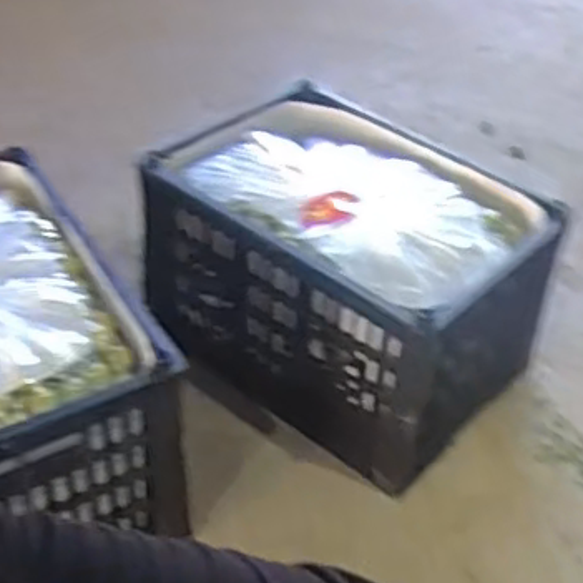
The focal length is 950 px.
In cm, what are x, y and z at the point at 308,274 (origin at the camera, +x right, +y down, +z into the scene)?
(2.0, -2.0, 115.1)

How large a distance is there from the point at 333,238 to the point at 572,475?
45.7 cm

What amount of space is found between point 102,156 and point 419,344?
3.238ft

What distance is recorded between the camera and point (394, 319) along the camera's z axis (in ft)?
3.534

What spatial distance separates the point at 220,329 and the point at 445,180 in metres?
0.386

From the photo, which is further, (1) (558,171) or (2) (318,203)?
(1) (558,171)

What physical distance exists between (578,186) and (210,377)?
3.078 ft

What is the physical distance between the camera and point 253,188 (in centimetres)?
127.8

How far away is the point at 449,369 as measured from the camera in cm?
119.6

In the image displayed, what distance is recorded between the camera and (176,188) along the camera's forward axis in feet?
4.172

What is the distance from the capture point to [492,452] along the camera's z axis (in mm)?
1280

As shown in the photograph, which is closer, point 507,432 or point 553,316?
point 507,432

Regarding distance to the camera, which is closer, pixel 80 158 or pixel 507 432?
pixel 507 432

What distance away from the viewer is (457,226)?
1.242 m

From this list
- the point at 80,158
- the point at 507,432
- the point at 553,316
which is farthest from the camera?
the point at 80,158

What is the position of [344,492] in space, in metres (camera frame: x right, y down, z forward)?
(0.070, 0.264, 1.251)

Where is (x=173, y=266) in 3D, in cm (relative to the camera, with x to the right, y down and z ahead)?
(-16.9, -3.6, 138.1)

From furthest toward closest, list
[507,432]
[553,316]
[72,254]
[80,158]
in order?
[80,158] → [553,316] → [507,432] → [72,254]

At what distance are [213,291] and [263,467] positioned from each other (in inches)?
9.99

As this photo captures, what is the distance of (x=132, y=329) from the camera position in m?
1.031

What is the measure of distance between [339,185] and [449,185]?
6.17 inches

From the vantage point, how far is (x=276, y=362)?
1300 mm

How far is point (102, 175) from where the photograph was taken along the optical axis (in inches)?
73.35
